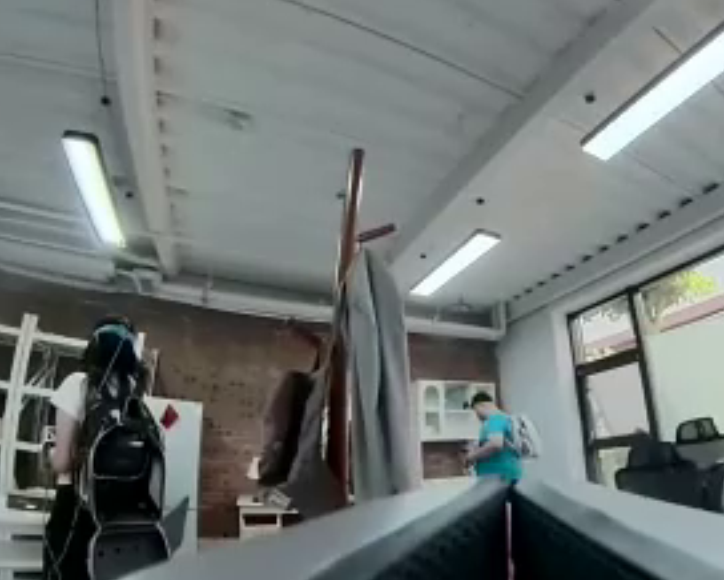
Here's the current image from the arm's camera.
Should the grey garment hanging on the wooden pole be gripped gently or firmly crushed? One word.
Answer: Gently
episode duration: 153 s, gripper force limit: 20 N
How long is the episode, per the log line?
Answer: 153 s
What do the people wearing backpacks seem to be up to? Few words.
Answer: Possibly recording data with wearable gear
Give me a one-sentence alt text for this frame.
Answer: Low-angle view of a room with a brick wall, strip lights, garments hanging on a wooden stand and two people wearing backpacks.
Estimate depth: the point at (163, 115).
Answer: Around 2.43 metres.
